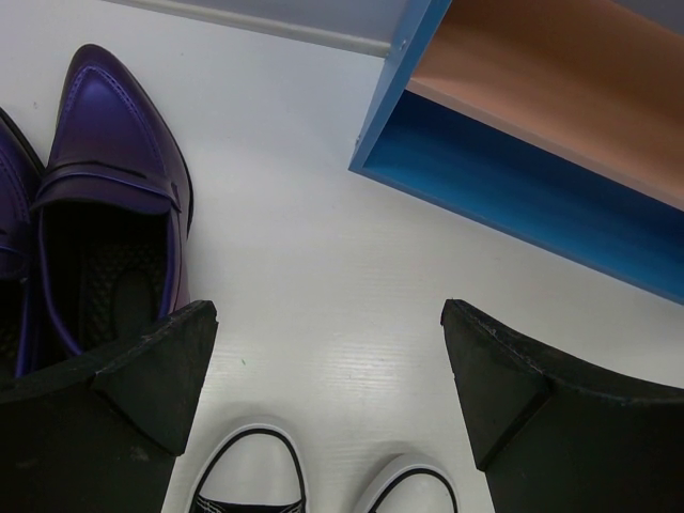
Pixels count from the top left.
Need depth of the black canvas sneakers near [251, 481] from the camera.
28.5 centimetres.
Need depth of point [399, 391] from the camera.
37.3 centimetres.
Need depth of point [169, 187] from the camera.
32.1 centimetres.
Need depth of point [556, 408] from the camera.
7.2 centimetres.
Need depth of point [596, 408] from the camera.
6.0 centimetres.
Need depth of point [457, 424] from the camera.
37.7 centimetres.
